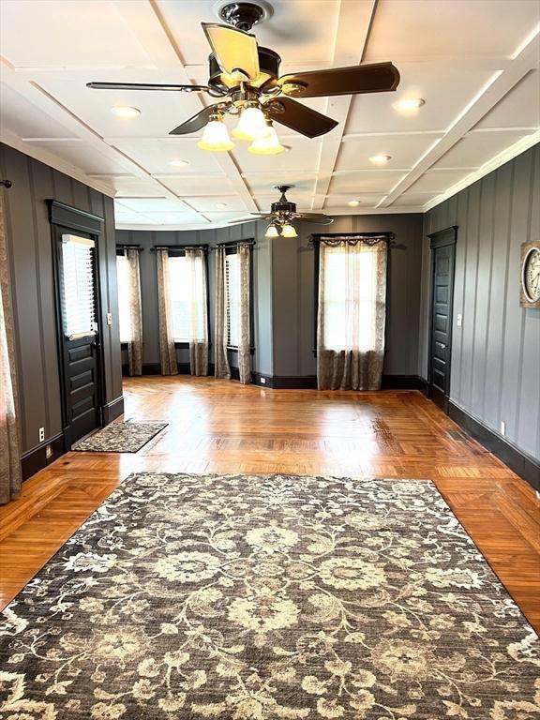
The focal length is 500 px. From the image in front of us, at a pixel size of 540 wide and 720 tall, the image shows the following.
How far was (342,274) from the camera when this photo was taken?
7746mm

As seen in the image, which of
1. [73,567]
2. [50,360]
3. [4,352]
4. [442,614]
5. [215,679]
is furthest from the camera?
[50,360]

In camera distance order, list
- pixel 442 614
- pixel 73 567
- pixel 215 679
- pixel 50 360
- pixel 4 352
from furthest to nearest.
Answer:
1. pixel 50 360
2. pixel 4 352
3. pixel 73 567
4. pixel 442 614
5. pixel 215 679

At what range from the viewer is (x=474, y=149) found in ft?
13.9

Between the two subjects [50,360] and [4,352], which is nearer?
[4,352]

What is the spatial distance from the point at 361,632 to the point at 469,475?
2316 millimetres

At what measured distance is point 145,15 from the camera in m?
2.18

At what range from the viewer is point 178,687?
195 centimetres

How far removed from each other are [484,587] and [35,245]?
4.14 m

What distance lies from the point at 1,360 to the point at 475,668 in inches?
131

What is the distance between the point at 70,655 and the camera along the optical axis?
211cm

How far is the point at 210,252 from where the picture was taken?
9109mm

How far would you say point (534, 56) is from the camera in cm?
254

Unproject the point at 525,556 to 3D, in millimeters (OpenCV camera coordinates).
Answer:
(1471, 1131, 2887)

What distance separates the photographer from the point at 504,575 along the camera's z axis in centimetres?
270

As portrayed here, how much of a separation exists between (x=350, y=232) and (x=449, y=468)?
4.42m

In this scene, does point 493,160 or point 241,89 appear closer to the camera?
point 241,89

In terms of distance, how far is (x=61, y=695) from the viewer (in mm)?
1908

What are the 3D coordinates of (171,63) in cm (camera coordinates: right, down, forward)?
(-52, -156, 263)

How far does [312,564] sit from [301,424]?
10.1 ft

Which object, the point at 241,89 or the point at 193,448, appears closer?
the point at 241,89

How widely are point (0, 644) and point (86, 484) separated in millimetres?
1913

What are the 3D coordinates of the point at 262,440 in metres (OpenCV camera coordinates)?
(-0.07, 0.84, 5.25)
